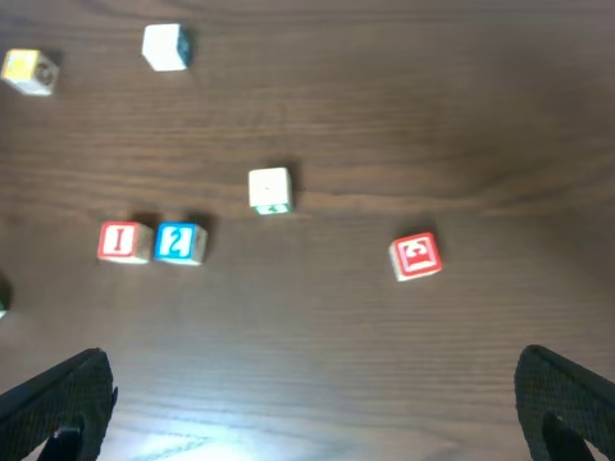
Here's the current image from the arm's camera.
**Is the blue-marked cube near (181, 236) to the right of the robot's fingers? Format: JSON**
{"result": false}

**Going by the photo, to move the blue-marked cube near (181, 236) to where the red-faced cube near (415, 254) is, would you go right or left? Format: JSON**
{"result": "right"}

